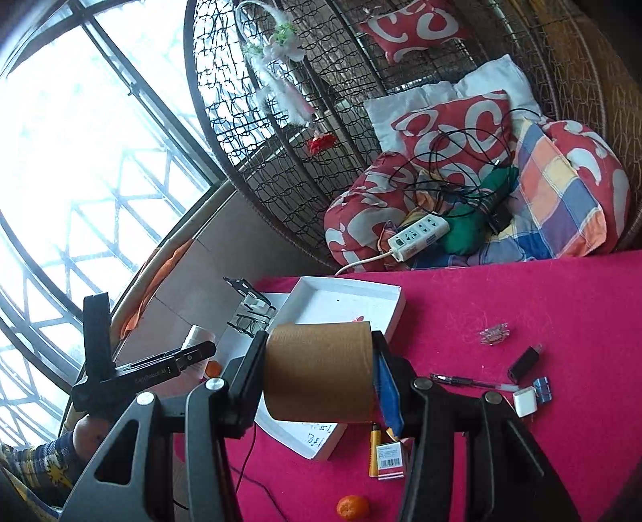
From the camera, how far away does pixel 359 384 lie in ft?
0.298

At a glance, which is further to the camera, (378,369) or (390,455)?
(390,455)

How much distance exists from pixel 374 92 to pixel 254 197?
597mm

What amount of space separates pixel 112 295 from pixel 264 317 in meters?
0.542

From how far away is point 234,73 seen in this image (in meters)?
0.491

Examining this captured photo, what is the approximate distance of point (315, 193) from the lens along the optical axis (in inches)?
27.18

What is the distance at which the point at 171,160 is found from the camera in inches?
29.67

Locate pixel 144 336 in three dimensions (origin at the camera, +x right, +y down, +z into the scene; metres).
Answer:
(-0.448, 0.169, 0.505)

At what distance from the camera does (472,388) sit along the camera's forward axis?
25.2 cm

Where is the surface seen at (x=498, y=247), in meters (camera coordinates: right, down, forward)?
(0.352, -0.045, 0.388)

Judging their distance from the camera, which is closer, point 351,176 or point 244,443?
point 244,443

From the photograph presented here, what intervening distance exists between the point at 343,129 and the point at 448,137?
0.345m

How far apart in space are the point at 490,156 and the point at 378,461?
0.730 metres

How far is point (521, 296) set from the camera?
0.278m

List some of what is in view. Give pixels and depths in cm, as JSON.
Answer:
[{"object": "tape roll", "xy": [318, 371], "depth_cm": 9.5}]

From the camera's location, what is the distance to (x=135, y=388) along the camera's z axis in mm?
157

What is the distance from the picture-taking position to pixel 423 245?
46.0 centimetres

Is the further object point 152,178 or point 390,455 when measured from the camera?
point 152,178
